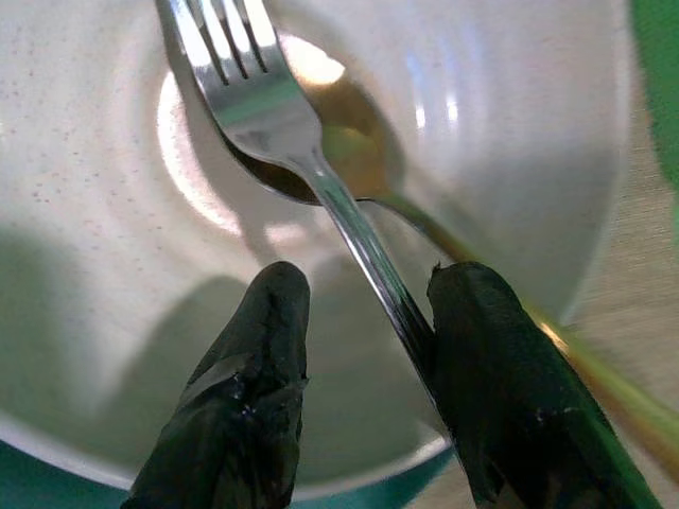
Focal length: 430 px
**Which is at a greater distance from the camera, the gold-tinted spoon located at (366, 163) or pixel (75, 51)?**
the gold-tinted spoon located at (366, 163)

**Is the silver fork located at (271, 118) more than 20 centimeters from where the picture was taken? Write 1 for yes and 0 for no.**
0

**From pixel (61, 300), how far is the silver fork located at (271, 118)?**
7.1 centimeters

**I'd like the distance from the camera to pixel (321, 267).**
13.5 centimeters

